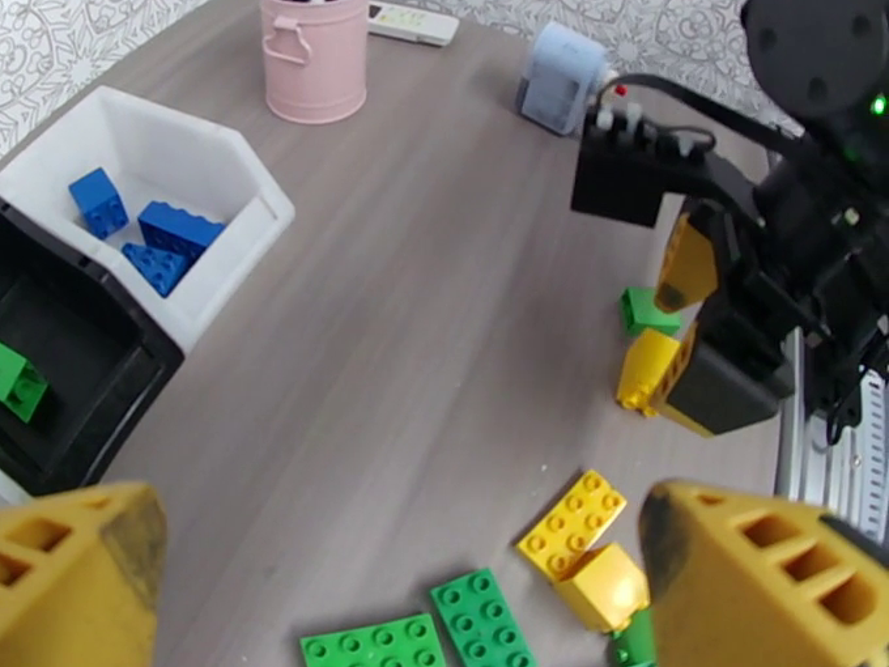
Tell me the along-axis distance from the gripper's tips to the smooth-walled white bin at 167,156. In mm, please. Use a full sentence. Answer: Along the gripper's pointing direction, the smooth-walled white bin at 167,156 lies ahead of the fingertips by 296 millimeters.
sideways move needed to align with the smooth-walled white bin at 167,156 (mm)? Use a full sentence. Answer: To be in line with the smooth-walled white bin at 167,156, the fingertips should slide 159 millimeters left.
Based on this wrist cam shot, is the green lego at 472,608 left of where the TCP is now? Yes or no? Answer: no
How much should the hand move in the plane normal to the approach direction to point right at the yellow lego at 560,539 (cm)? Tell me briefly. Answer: Move the gripper 8.8 centimeters right and 16.3 centimeters down.
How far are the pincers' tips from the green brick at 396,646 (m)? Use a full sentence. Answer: The Euclidean distance from the gripper fingertips to the green brick at 396,646 is 0.177 meters.
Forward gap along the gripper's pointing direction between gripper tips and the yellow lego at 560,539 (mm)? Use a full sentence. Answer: Only counting the approach direction, the yellow lego at 560,539 is forward of the fingertip plane by 96 millimeters.
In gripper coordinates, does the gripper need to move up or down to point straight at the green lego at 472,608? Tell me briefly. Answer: Shift down.
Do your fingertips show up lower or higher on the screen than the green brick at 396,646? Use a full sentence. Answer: The fingertips are higher in the picture.
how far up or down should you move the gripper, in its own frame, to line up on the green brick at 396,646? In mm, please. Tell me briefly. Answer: Go 172 millimeters down.
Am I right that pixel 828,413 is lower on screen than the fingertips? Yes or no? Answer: No.
